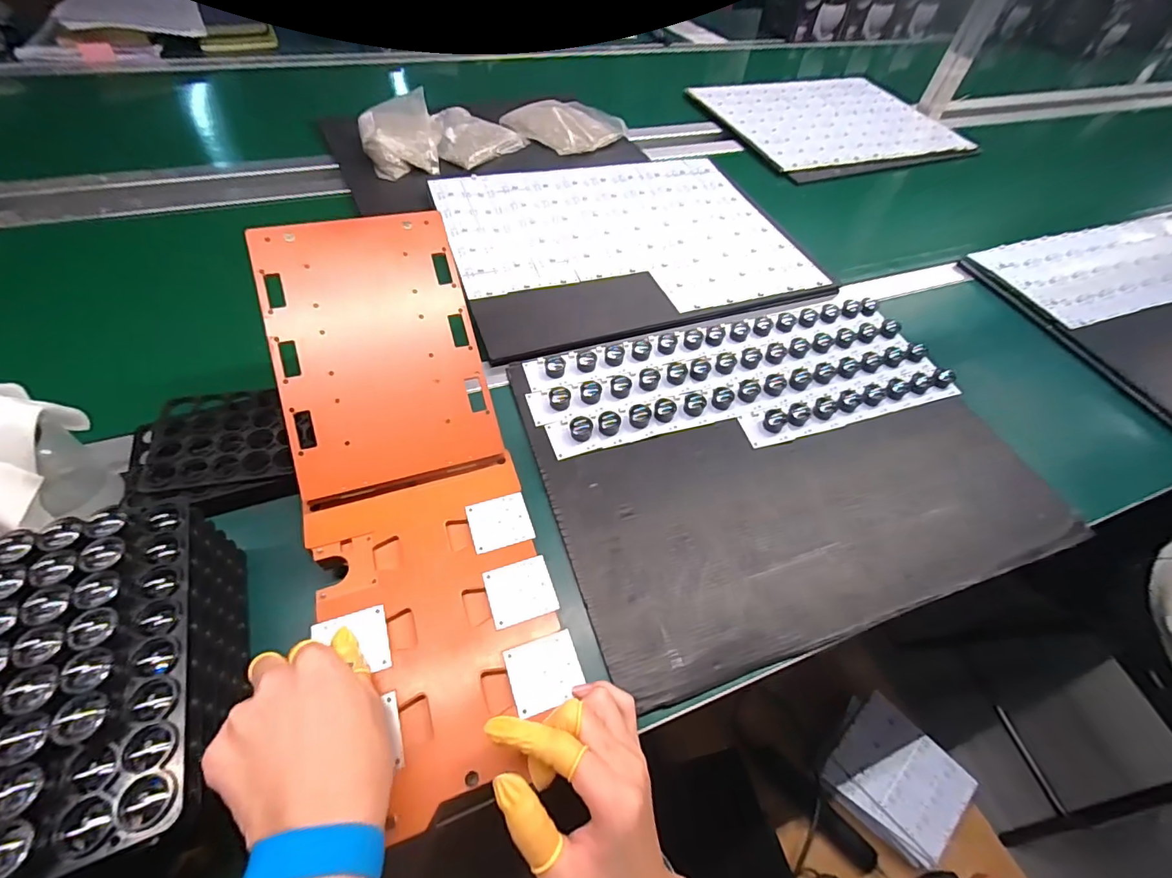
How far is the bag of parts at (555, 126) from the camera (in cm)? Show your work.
Edges: (499, 119), (626, 135)
True size ≈ 22.6 cm
Size in pixels = sqrt((626 - 499)^2 + (135 - 119)^2) = 128 px
Focal length ≈ 500 px
Depth = focal length * true size / size in pixels = 500 * 22.6 / 128 = 88.3 cm
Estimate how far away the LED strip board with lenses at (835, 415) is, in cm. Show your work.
Edges: (745, 432), (955, 375)
True size ≈ 23.8 cm
Size in pixels = sqrt((955 - 745)^2 + (432 - 375)^2) = 218 px
Depth = focal length * true size / size in pixels = 500 * 23.8 / 218 = 54.6 cm
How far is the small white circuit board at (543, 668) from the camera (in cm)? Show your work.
Edges: (510, 686), (579, 663)
True size ≈ 5.0 cm
Size in pixels = sqrt((579 - 510)^2 + (686 - 663)^2) = 73 px
Depth = focal length * true size / size in pixels = 500 * 5.0 / 73 = 34.2 cm
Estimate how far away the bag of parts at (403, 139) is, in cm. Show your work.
Edges: (404, 94), (434, 174)
True size ≈ 13.5 cm
Size in pixels = sqrt((434 - 404)^2 + (174 - 94)^2) = 85 px
Depth = focal length * true size / size in pixels = 500 * 13.5 / 85 = 79.4 cm
